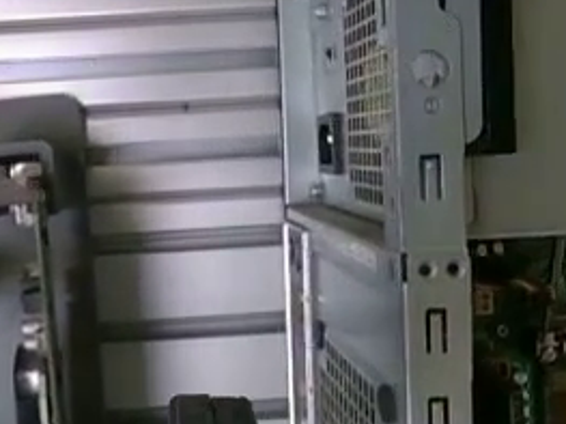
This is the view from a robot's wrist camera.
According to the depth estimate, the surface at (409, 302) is 21.7 cm from the camera.
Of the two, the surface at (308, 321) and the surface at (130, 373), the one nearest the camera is the surface at (308, 321).
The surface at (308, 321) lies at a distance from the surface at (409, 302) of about 11.5 cm.
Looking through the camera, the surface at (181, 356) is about 38.0 cm away.
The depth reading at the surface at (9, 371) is 36.0 cm.
